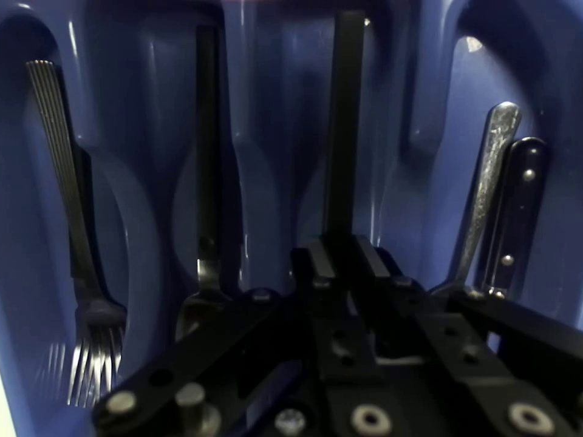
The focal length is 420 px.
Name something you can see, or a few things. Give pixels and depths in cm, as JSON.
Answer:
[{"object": "metal handle", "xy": [482, 187], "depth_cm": 20.9}, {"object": "riveted dark handle", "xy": [519, 199], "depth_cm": 20.5}, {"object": "fork", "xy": [70, 182], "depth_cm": 21.2}, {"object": "blue tray", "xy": [142, 207], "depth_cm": 21.6}]

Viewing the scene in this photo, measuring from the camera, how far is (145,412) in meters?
0.078

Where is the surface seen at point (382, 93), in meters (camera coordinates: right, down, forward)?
(0.042, -0.058, 0.196)

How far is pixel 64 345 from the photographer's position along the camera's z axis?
0.821 feet

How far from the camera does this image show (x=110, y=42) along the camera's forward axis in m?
0.177

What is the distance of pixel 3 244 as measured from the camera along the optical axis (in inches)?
8.15

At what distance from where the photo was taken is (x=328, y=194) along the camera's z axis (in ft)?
0.545

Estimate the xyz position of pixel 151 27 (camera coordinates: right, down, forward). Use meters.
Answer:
(-0.067, -0.092, 0.194)

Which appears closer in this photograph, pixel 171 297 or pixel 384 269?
pixel 384 269

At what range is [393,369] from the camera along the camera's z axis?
0.094 m

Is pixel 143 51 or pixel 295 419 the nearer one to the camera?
pixel 295 419

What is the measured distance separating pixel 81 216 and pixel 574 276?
23.5 cm

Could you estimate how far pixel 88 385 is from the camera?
254mm

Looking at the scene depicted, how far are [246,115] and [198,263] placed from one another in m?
0.093

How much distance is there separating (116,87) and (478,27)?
0.522ft

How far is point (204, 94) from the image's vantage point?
0.657 ft

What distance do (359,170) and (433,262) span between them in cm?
6.3

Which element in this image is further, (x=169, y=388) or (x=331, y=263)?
(x=331, y=263)
